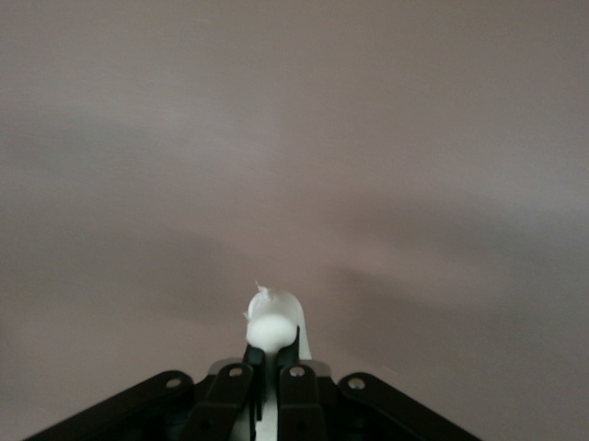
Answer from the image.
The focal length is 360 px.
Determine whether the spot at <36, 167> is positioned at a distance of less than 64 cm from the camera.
Yes.

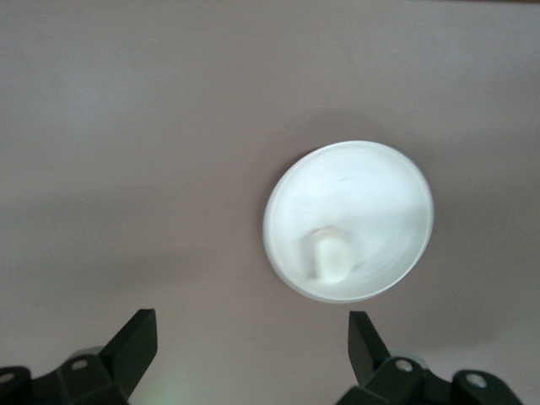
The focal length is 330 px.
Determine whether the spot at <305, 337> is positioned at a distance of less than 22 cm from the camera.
No.

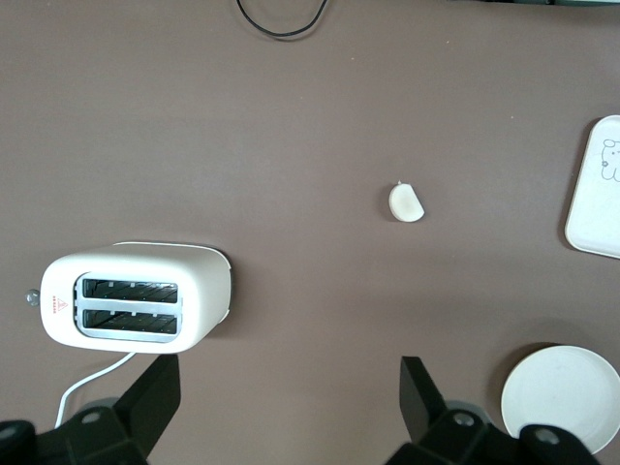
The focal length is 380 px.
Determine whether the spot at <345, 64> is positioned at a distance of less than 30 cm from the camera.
No.

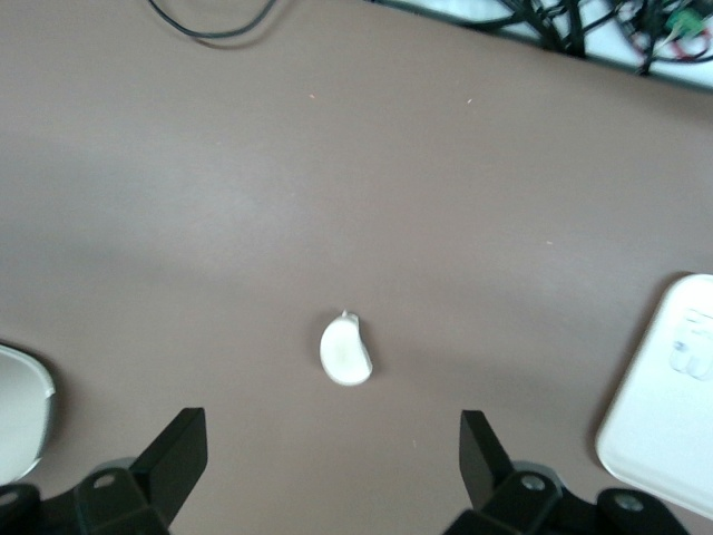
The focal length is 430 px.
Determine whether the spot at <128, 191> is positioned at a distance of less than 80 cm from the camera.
Yes.

